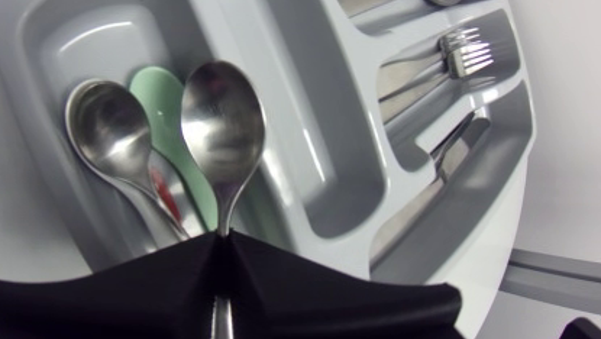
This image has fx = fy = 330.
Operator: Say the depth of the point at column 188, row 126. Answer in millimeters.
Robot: I'd estimate 95 mm.
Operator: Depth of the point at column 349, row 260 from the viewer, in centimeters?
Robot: Roughly 13.6 cm from the viewpoint.
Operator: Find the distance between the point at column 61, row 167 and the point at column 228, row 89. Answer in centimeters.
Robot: ~5.7 cm
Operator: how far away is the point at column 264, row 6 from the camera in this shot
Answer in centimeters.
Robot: I'd say 13.3 cm.
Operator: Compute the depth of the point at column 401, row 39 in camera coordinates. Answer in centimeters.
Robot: Roughly 18.0 cm.
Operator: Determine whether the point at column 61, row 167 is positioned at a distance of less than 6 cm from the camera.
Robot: No
